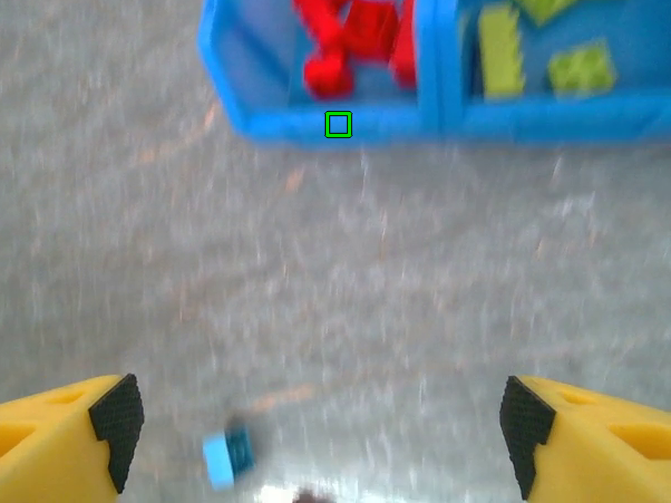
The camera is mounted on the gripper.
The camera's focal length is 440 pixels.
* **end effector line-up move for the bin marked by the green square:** Right: 0.5 inches / up: 0.3 inches.
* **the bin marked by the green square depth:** 11.7 inches.
